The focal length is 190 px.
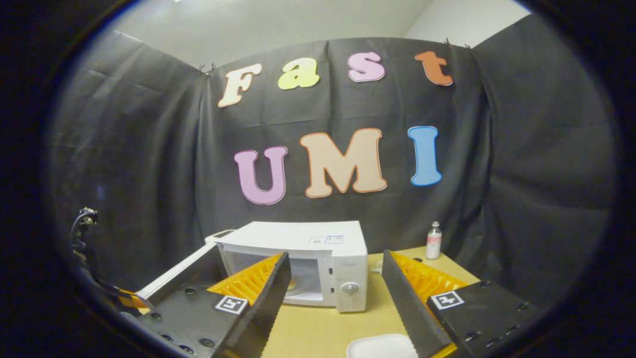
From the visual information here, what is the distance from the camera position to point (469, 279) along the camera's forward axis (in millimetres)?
424

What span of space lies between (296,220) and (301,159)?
0.334 m

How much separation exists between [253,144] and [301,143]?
10.07 inches

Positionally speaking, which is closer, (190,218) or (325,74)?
(325,74)

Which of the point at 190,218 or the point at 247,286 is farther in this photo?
the point at 190,218

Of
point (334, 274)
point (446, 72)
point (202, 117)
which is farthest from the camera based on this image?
point (202, 117)

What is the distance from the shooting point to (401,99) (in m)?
0.791

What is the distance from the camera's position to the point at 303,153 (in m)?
0.865

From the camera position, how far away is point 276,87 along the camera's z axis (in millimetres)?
881

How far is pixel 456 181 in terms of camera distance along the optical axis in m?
0.772

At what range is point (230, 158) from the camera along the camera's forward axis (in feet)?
3.062

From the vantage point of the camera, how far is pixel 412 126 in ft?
2.618

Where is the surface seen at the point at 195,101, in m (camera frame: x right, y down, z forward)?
(-0.877, -0.598, 1.018)

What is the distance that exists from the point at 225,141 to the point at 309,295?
3.006 ft

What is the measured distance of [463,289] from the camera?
5.7 cm

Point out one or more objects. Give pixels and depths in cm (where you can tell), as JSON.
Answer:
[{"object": "small bottle", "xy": [434, 241], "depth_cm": 67.0}, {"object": "white oval dish", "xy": [382, 352]}]

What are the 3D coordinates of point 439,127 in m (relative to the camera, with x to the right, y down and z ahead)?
(0.610, -0.292, 0.778)

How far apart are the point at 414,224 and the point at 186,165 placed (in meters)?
1.375
